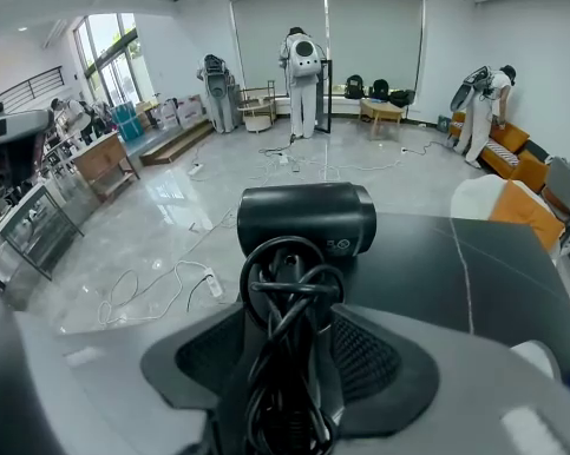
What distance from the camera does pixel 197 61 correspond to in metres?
2.70

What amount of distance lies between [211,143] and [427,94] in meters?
4.19

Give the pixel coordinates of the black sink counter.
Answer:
(446,258)

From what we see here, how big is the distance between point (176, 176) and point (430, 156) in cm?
336.9

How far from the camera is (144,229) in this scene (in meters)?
1.46

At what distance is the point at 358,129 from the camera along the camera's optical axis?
2.57 metres

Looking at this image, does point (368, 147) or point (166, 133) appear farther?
point (166, 133)

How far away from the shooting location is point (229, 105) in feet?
9.18

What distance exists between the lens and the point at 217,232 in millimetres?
1324

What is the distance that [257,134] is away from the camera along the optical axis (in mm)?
2744

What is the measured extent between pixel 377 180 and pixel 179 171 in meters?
2.42

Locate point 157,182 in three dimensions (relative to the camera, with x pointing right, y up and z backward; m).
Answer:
(-1.724, 0.593, -2.066)

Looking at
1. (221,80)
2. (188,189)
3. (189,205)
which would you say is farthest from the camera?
(221,80)

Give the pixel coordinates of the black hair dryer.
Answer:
(307, 225)

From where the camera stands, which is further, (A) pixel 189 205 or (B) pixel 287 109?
(B) pixel 287 109

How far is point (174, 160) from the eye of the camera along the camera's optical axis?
97.46 inches

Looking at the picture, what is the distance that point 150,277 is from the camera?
110.3cm

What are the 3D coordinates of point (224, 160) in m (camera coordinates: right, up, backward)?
(-0.796, 0.873, -2.190)

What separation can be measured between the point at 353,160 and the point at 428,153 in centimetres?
120.1
